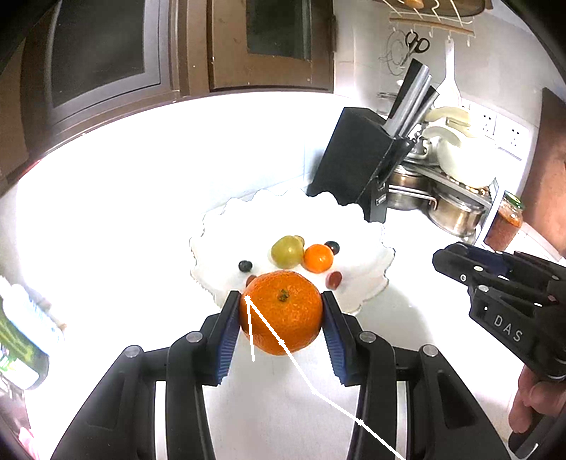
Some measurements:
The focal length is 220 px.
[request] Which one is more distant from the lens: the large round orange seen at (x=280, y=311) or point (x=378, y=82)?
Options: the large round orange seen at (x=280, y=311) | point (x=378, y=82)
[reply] point (x=378, y=82)
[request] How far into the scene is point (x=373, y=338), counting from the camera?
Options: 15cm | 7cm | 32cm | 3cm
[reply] 7cm
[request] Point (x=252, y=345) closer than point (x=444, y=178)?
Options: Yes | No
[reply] Yes
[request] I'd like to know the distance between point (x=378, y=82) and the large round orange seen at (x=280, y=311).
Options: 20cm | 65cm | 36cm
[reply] 65cm
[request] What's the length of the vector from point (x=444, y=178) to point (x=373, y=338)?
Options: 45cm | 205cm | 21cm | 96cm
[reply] 45cm
